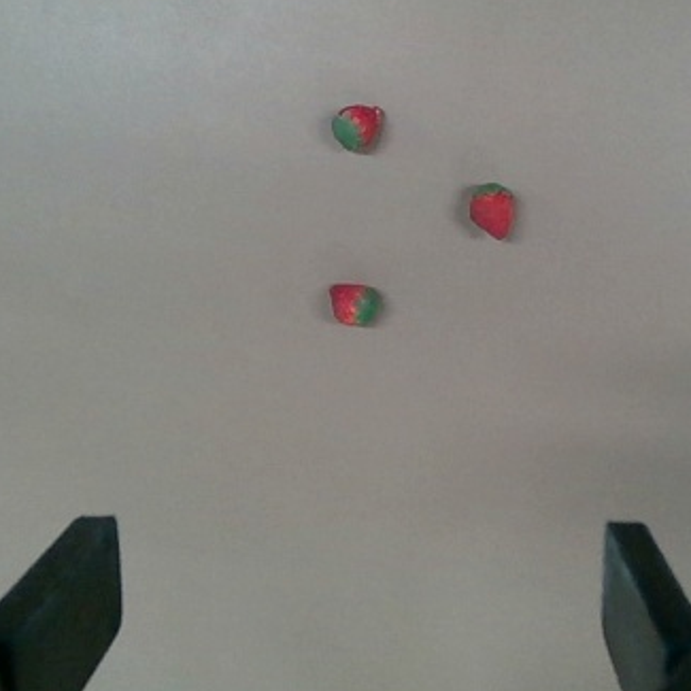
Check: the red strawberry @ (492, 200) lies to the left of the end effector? No
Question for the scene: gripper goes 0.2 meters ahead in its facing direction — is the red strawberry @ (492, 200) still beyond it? Yes
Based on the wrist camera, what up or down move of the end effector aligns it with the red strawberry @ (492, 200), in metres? 0.040 up
